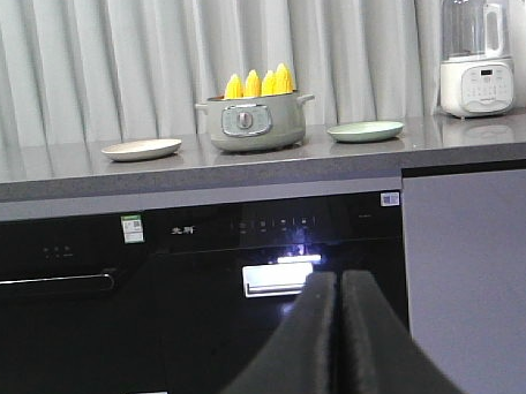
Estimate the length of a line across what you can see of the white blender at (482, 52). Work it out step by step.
Real span ≈ 20.6 cm
Opposite edges: (443, 52), (509, 52)
Span in the image = 509 - 443 = 66 px
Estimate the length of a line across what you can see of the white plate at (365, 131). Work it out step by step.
Real span ≈ 18.0 cm
Opposite edges: (329, 134), (400, 129)
Span in the image = √((400 - 329)² + (134 - 129)²) = 71 px
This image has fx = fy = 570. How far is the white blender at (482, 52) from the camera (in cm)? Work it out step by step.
Distance = focal length × real span / span in the image = 570 × 20.6 / 66 = 177.9 cm
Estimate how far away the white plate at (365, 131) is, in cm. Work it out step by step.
Distance = focal length × real span / span in the image = 570 × 18.0 / 71 = 144.5 cm
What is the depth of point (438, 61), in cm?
182.9
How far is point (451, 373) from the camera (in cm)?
137.4
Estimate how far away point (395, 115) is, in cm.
188.1
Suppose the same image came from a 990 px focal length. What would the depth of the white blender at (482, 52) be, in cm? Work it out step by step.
Distance = focal length × real span / span in the image = 990 × 20.6 / 66 = 309.0 cm
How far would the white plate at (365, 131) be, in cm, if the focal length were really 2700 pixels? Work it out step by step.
Distance = focal length × real span / span in the image = 2700 × 18.0 / 71 = 684.5 cm
